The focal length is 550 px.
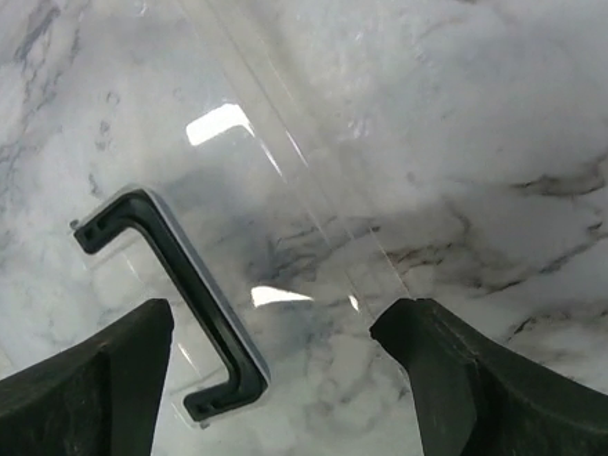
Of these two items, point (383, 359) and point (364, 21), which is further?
point (383, 359)

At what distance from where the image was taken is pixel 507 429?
0.247ft

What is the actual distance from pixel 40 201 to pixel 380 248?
0.474 feet

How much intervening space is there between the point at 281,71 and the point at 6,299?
0.606ft

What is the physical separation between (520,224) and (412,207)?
1.14 inches

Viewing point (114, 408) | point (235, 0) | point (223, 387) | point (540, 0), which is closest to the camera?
point (114, 408)

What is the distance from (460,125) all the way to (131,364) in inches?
3.86

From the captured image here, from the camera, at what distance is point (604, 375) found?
0.475 ft

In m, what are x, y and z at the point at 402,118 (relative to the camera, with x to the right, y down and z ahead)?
(0.027, -0.029, 0.146)

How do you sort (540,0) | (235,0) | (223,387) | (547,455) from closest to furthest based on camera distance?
1. (547,455)
2. (540,0)
3. (235,0)
4. (223,387)

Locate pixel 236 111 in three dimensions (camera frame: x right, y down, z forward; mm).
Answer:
(-20, -36, 168)

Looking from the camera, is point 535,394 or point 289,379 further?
point 289,379

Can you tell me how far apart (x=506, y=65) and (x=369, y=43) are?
3.5 centimetres

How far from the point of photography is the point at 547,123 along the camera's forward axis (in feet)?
0.430

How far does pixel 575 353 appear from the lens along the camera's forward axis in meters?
0.146

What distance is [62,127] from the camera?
203mm

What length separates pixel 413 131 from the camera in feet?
0.480

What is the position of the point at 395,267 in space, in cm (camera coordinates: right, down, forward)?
(2.7, 1.2, 16.2)

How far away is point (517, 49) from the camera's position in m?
0.129

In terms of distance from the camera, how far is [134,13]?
0.173 meters

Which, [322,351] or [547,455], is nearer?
[547,455]

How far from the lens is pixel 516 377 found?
87 mm

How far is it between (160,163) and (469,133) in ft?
0.340
